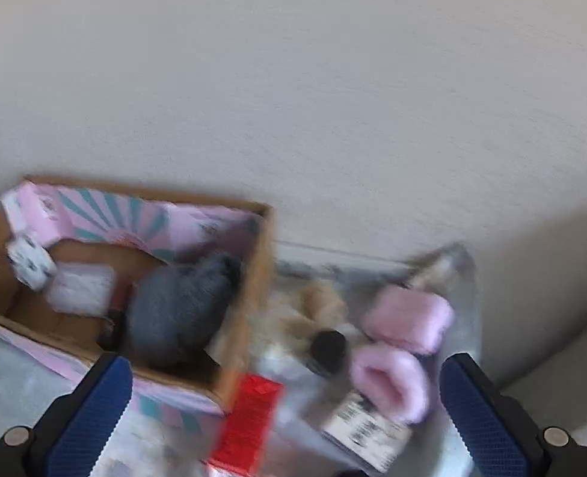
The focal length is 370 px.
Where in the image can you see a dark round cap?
(329, 347)

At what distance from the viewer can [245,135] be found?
10.63 inches

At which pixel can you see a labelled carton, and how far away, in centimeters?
(367, 428), 26.2 centimeters

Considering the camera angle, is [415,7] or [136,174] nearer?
[415,7]

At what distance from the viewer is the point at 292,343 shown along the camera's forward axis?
13.09 inches

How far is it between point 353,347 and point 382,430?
8.4 centimetres

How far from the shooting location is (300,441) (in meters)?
0.273

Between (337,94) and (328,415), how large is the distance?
0.255 metres

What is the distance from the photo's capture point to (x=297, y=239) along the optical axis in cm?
34.6

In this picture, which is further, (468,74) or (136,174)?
(136,174)

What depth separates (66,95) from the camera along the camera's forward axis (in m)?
0.247

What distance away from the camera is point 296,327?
0.343 m

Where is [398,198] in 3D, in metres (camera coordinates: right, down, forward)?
(0.082, -0.032, 0.280)

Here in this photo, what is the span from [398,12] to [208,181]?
0.669ft

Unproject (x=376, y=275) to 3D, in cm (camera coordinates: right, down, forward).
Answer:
(8.2, 3.6, 35.5)

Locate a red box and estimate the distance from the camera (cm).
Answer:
(250, 422), 24.2 cm

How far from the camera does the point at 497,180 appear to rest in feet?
0.791

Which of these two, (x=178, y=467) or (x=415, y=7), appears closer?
(x=415, y=7)

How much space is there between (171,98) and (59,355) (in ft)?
0.716

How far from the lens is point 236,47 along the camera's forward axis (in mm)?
219
